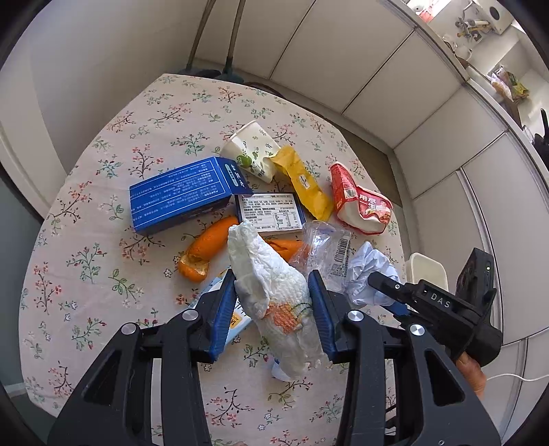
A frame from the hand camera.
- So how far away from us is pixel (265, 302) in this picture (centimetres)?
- 10.1 centimetres
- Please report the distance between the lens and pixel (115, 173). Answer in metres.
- 0.218 metres
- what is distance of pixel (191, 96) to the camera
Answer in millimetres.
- 327 millimetres
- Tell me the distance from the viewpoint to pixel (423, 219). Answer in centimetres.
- 79.7 centimetres
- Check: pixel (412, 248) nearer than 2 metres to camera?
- Yes
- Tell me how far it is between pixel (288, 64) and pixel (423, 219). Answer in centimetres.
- 92.9 centimetres
